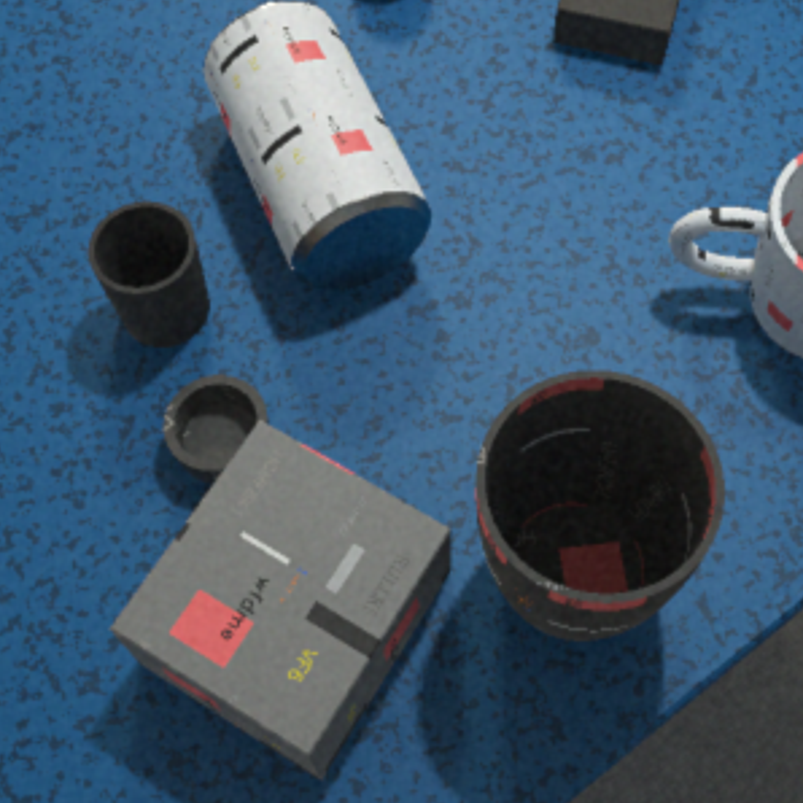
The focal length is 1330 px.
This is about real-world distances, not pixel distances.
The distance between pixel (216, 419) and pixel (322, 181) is 11.2 centimetres.
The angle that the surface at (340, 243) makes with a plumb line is 0 deg.
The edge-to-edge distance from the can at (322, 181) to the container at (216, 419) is 5.2 centimetres.
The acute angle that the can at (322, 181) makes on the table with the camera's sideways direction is 67 deg.
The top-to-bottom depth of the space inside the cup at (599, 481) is 9.7 centimetres.
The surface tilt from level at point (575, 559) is 0 deg.
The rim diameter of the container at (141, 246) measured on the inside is 4.0 centimetres.
